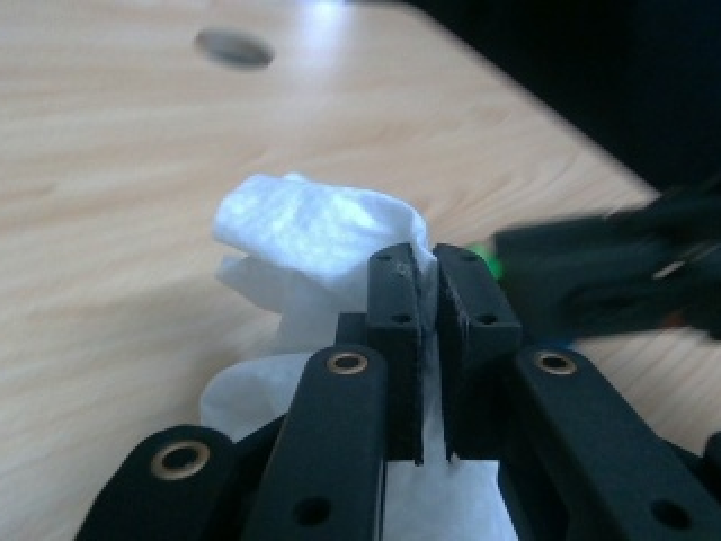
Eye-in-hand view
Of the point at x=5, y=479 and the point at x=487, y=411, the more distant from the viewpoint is the point at x=5, y=479.
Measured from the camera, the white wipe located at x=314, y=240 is 9.1 cm away.
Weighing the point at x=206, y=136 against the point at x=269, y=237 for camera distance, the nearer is the point at x=269, y=237.
